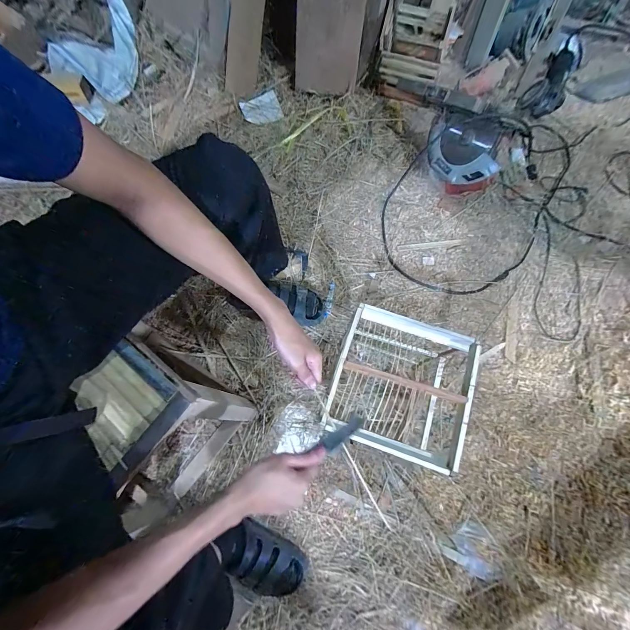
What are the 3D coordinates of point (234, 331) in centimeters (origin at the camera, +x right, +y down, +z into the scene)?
(-22.8, 4.8, 83.2)

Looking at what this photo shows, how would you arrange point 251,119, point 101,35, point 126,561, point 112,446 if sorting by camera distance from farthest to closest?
1. point 101,35
2. point 251,119
3. point 112,446
4. point 126,561

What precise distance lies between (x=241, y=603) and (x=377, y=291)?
83.3 cm

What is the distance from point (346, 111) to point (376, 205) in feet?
1.132

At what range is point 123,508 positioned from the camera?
0.670 m

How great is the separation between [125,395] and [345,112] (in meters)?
1.039

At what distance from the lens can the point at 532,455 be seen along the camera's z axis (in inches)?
30.01

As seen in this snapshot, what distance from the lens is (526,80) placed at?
1.030 m

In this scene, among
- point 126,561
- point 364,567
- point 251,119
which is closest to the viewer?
point 126,561

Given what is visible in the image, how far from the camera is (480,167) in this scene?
2.619 ft

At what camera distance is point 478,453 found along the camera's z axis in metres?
0.764

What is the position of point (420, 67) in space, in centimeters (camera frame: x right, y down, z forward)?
(32.7, -76.8, 90.6)

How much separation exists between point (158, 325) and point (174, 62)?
935mm

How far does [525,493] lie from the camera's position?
0.731 metres

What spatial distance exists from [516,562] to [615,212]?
1.059 metres

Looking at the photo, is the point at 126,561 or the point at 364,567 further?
the point at 364,567

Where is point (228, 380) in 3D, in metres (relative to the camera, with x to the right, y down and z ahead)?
(-0.235, 0.178, 0.793)

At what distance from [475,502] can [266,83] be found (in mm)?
1392

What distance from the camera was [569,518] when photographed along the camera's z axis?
714 millimetres

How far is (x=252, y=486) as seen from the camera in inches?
15.45

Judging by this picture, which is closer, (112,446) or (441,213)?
(112,446)

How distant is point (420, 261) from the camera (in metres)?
0.898

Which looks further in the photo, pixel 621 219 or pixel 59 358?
pixel 621 219
